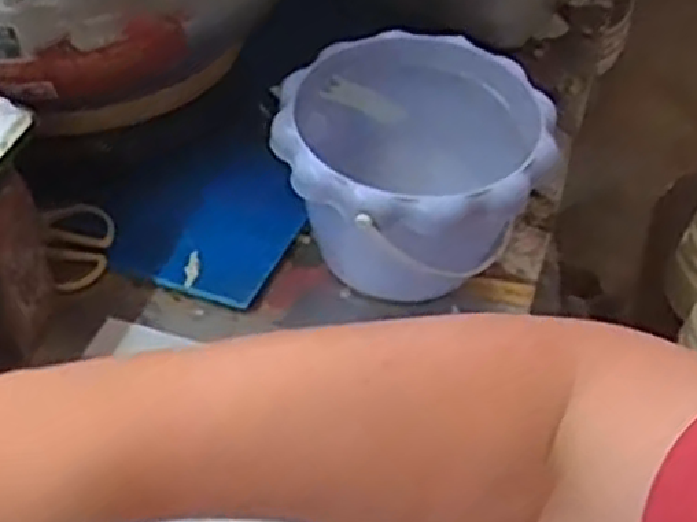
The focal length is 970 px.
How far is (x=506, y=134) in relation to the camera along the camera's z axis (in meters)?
0.57

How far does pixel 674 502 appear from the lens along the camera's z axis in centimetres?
27.7

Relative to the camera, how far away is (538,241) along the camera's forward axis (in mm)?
641

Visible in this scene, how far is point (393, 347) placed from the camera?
0.34 metres

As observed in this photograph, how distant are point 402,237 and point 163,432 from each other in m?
0.23

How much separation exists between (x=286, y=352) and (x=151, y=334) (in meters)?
0.27

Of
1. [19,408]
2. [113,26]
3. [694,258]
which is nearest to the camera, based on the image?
[19,408]

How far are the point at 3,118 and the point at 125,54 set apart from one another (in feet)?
0.24

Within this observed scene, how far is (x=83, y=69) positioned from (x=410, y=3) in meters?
0.37

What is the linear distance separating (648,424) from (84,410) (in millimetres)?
185

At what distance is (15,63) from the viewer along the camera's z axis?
0.50 meters

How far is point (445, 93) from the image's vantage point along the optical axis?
609 mm

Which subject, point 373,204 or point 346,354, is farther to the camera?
point 373,204

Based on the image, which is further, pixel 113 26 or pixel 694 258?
pixel 694 258

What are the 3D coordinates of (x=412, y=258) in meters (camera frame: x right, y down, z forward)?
(0.035, -0.002, 0.531)

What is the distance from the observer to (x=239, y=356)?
0.33 m

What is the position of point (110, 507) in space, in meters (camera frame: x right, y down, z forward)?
(-0.079, 0.082, 0.321)

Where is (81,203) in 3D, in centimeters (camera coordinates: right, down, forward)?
(-17.5, -3.8, 63.3)

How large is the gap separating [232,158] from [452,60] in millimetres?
167

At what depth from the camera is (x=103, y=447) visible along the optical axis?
1.049ft

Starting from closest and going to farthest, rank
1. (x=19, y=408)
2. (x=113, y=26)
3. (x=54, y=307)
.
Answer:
(x=19, y=408) < (x=113, y=26) < (x=54, y=307)

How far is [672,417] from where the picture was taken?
31.1 centimetres
